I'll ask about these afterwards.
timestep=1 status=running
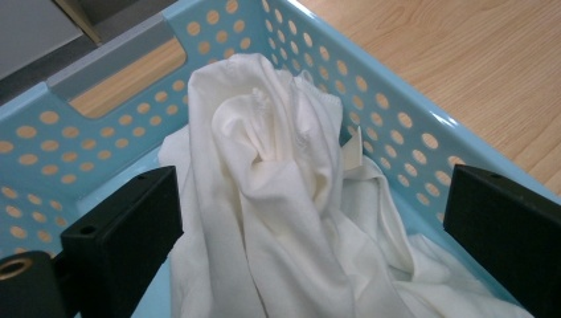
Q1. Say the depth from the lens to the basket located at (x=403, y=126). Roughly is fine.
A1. 14 cm

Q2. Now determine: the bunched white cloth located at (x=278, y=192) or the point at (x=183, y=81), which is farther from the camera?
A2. The point at (x=183, y=81)

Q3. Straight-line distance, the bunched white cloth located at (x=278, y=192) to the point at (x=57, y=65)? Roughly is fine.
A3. 149 cm

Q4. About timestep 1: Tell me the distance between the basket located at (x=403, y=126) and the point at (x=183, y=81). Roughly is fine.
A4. 16 cm

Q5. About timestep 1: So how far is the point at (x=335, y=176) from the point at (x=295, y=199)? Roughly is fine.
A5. 3 cm

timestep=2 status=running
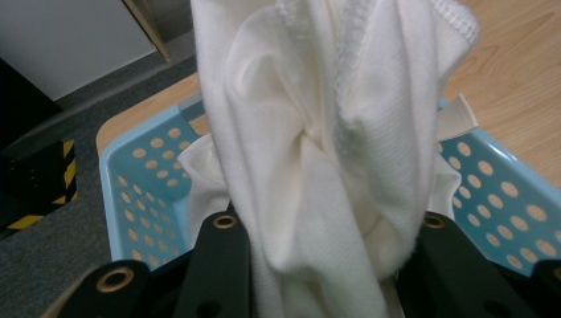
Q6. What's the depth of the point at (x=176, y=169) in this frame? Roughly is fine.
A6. 24 cm

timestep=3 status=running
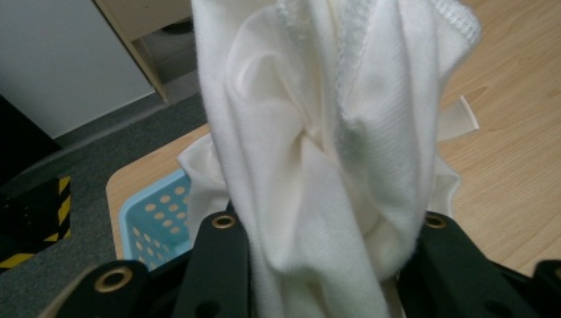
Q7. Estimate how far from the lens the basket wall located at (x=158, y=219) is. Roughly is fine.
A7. 27 cm

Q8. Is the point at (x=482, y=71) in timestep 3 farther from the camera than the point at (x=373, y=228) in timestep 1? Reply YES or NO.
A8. YES

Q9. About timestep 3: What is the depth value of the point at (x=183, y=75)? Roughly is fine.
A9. 158 cm

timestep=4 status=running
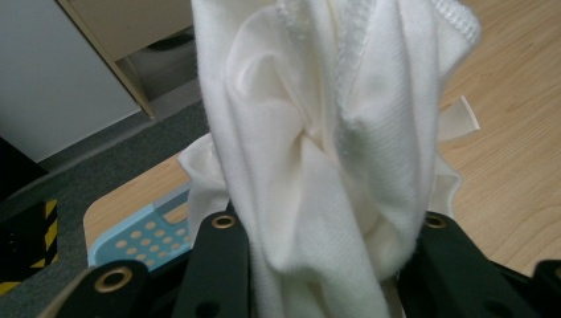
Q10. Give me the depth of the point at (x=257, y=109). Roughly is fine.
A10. 7 cm

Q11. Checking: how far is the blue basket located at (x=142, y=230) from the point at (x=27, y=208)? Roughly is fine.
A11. 137 cm

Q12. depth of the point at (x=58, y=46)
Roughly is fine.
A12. 110 cm

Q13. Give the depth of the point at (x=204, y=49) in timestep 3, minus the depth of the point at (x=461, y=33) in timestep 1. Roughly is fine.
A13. -16 cm

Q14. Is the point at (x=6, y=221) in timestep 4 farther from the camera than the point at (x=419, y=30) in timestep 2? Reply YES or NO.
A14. YES

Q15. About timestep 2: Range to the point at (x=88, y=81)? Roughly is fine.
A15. 131 cm

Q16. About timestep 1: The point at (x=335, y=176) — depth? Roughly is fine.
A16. 13 cm

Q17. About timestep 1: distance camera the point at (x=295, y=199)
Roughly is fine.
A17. 11 cm

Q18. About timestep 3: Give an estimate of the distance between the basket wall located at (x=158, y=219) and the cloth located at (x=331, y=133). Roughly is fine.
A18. 25 cm

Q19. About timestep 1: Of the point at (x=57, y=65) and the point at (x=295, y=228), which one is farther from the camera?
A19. The point at (x=57, y=65)

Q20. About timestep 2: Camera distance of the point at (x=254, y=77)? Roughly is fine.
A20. 8 cm

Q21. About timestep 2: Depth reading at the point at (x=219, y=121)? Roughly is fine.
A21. 8 cm

